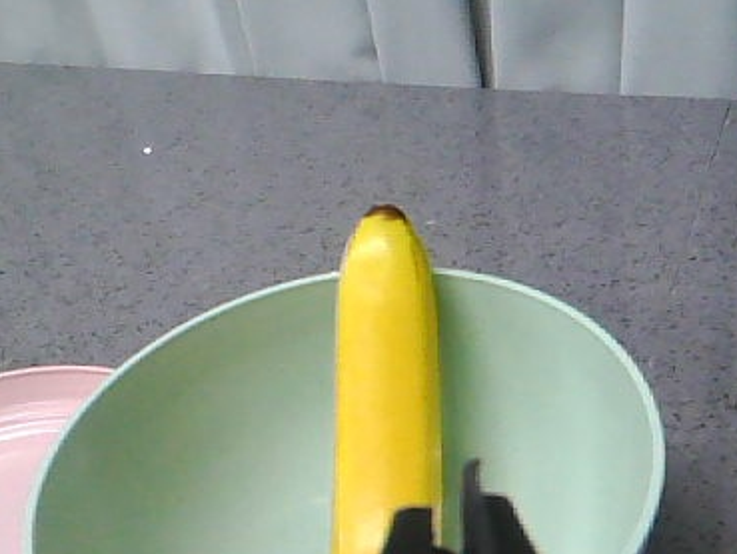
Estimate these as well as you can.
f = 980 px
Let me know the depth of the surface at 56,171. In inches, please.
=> 29.4 in
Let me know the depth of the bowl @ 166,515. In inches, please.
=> 14.5 in
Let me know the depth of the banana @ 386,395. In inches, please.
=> 13.7 in
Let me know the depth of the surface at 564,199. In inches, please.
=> 24.1 in
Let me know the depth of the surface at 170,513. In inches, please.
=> 14.5 in
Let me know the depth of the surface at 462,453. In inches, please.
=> 15.5 in
